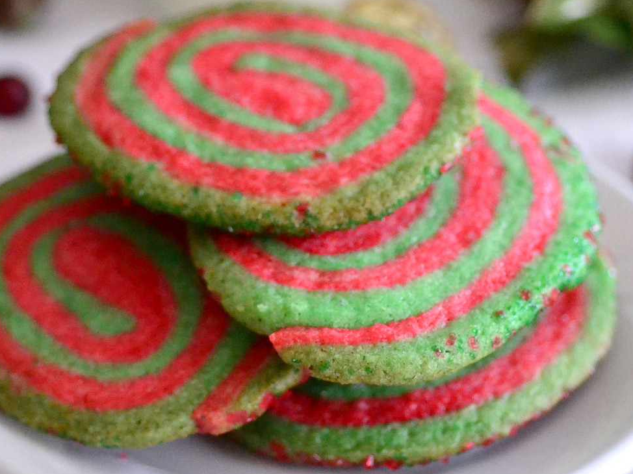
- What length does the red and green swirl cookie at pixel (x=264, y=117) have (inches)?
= 3.0
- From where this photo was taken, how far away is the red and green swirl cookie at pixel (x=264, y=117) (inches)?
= 12.0
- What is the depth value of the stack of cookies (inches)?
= 11.2
